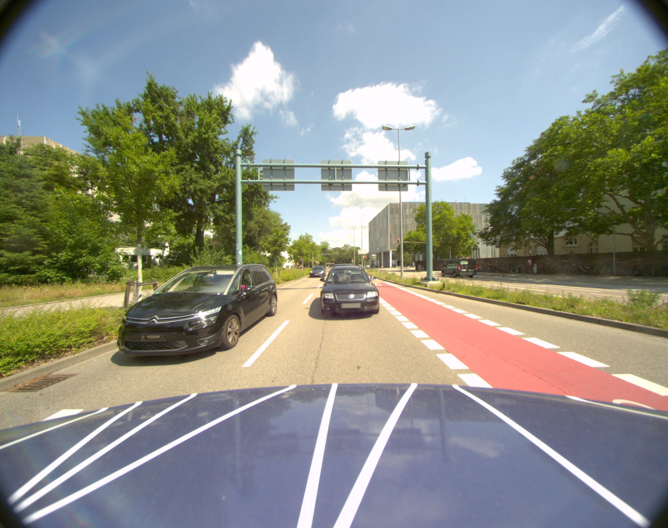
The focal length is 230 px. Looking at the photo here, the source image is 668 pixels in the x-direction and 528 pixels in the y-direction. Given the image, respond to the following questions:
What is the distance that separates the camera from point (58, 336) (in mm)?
4084

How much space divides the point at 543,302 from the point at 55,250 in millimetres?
22660

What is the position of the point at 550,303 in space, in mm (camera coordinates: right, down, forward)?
(6578, 1120, 7167)

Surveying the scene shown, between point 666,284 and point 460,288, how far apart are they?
15744mm

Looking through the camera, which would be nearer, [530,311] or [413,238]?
[530,311]

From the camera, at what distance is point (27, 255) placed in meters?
11.3

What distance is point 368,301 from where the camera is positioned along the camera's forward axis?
651 cm

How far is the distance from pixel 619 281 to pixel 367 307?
23325mm

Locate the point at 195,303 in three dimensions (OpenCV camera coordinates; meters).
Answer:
(-2.62, 0.70, 4.40)

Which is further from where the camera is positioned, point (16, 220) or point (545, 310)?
point (16, 220)

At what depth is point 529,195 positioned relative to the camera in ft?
81.8

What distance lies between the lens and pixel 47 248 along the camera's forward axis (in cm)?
1214

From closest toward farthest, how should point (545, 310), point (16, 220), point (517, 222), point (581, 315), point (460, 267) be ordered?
point (581, 315), point (545, 310), point (16, 220), point (460, 267), point (517, 222)

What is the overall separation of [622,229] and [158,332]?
44489 mm

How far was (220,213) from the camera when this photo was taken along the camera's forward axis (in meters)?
21.5

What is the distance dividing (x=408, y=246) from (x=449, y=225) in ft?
30.6

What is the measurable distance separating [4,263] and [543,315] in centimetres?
2170

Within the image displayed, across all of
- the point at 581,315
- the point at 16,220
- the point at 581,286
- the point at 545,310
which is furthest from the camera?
the point at 581,286

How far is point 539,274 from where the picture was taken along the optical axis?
2741cm

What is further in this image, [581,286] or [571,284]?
[571,284]

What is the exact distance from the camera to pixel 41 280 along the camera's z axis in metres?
11.7

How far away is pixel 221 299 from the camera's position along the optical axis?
174 inches

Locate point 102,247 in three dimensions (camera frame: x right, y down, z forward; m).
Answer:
(-13.63, -1.12, 13.77)
